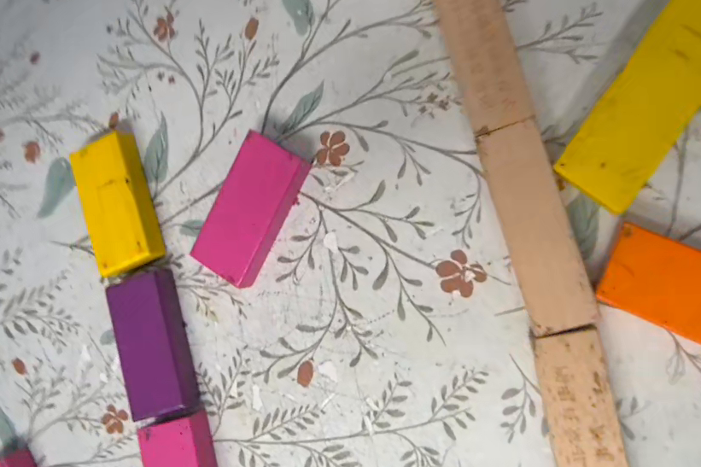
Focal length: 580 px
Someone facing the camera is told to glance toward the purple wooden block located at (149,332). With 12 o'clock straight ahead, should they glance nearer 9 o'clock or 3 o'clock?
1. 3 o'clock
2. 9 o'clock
1.
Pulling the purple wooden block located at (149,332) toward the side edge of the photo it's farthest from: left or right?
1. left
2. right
2.
